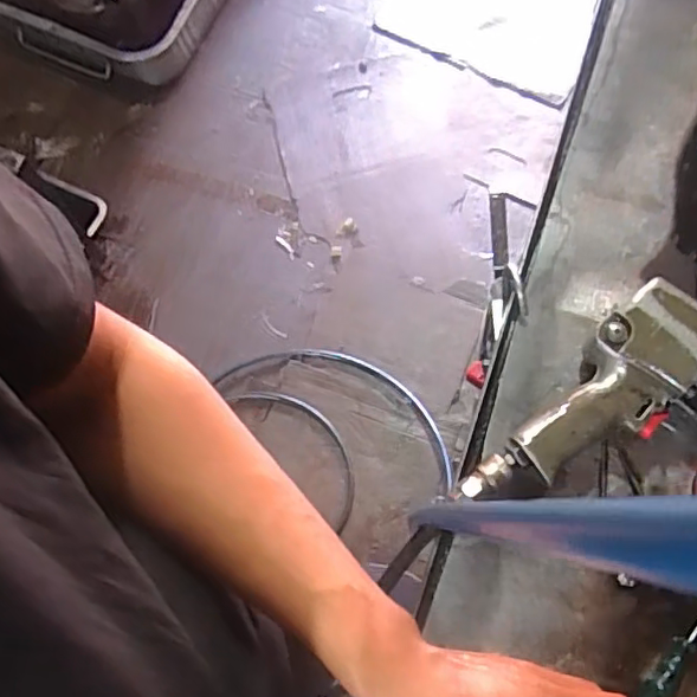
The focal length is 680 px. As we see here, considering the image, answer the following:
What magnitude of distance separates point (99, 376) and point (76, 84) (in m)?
1.746

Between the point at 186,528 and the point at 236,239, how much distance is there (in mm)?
1331

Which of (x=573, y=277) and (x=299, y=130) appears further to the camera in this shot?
(x=299, y=130)

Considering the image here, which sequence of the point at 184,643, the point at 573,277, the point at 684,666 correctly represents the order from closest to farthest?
the point at 184,643, the point at 684,666, the point at 573,277

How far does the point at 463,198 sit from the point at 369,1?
0.708m

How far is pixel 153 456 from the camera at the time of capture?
0.358 meters

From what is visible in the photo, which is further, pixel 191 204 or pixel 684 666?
pixel 191 204

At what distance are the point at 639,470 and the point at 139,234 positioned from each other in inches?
56.12

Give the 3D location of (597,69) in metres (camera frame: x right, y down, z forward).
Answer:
(0.220, -0.239, 0.622)

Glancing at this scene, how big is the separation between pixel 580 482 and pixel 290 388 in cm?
97.8

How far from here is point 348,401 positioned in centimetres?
142.6

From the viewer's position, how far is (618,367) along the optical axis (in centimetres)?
49.1

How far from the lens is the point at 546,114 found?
5.519 ft

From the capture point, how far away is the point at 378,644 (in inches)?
13.40

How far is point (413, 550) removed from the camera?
0.480m

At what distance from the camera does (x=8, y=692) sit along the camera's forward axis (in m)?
0.213

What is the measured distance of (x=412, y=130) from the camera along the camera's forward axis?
1709 mm

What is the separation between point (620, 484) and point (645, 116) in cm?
32.8

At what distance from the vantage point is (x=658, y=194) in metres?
0.602

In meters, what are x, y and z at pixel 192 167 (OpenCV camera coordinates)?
(-0.337, -0.391, 1.712)

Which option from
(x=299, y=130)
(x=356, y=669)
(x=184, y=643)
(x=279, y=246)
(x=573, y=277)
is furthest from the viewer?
(x=299, y=130)

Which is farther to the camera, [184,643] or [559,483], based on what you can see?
[559,483]

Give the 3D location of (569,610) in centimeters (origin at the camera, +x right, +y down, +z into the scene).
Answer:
(17.2, 20.3, 49.1)
